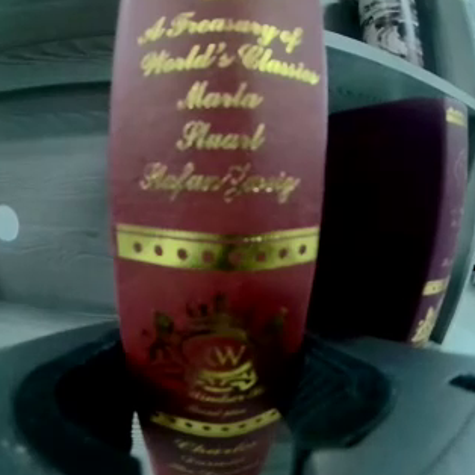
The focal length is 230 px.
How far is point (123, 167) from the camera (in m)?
0.055
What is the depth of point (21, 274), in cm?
25.3
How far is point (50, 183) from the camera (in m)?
0.242
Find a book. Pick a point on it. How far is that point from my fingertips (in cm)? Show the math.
Where the fingertips would meet: at (225, 312), depth ≈ 11.0 cm
Book: at (218, 106), depth ≈ 4.6 cm
Ahead = object depth - fingertip depth = 4.6 - 11.0 = -6.4 cm
Right of the fingertips ≈ -0.6 cm
Down from the fingertips ≈ -7.5 cm
Straight-line distance = √(ahead² + right² + down²) = √((-6.4)² + (-0.6)² + (-7.5)²) = 9.9 cm
